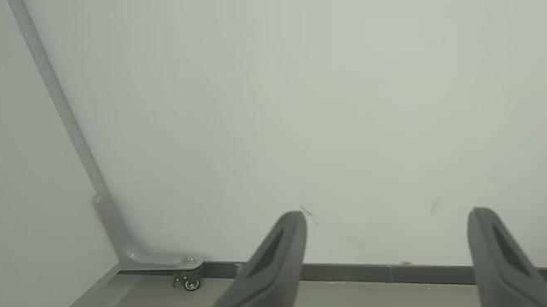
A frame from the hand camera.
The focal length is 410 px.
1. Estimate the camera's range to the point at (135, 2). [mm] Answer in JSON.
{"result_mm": 889}
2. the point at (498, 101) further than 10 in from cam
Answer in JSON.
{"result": true}
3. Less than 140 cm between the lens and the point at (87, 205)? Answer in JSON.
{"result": true}
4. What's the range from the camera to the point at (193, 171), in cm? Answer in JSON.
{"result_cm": 99.4}
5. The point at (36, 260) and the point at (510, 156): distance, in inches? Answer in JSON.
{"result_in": 38.1}
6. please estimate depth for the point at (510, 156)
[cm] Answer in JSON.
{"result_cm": 68.8}
